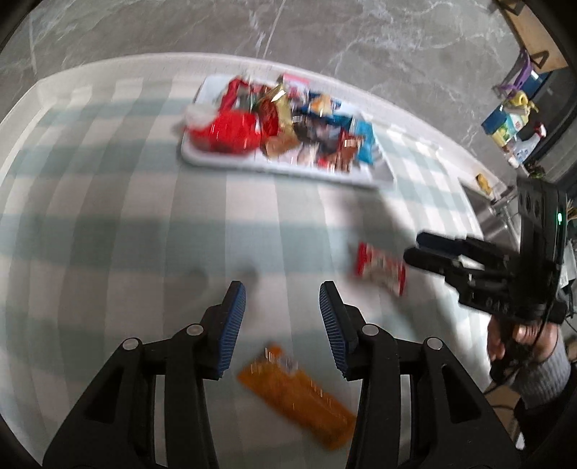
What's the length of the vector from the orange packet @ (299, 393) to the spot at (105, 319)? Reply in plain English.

Around 20.0 centimeters, point to point.

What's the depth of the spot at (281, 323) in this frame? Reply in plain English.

The spot at (281, 323) sits about 21.1 centimeters away.

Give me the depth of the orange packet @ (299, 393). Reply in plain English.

Close to 17.0 centimeters.

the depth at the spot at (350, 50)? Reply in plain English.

Estimated at 31.4 centimeters.

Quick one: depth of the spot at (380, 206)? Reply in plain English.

Roughly 33.7 centimeters from the viewpoint.

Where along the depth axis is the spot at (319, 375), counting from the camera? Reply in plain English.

19.7 centimeters.

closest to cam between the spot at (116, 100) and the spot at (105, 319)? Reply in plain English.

Pretty sure it's the spot at (105, 319).

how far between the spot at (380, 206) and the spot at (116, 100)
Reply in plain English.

Best guess: 50.6 centimeters.

